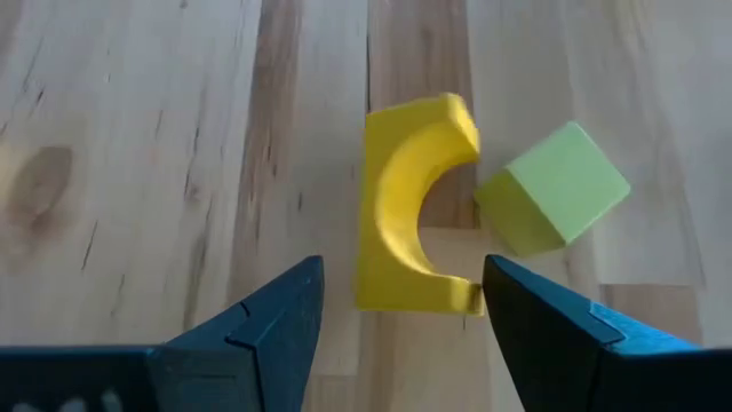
### The arm nudges the green cube at (557, 188) directly toward the yellow arch block at (420, 135). In which image direction does the green cube at (557, 188) move, left or right?
(a) left
(b) right
(a)

### Splitting the image down the middle, would the left piece hold more or less of the green cube at (557, 188) than the right piece?
(a) less
(b) more
(a)

